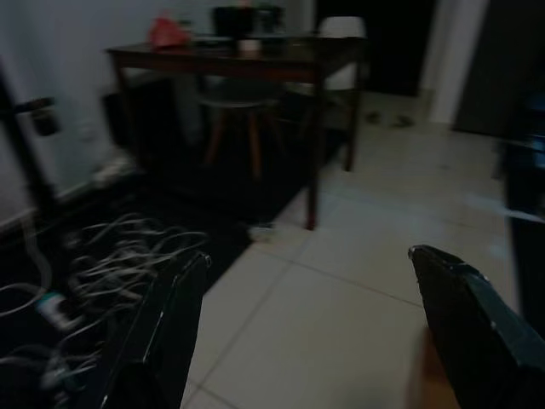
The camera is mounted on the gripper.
### How far off is the spot at pixel (54, 288) from whoever took this picture?
About 43.9 inches.

### How far off is the spot at pixel (263, 285) from whoever took this picture?
About 45.1 inches.

### How far off is the spot at pixel (476, 290) from whoever took this picture?
About 3.1 inches.

### How far off is the spot at pixel (14, 145) from whoever took this picture?
About 42.6 inches.

### How far off is the spot at pixel (398, 385) from whoever took this picture?
About 34.0 inches.

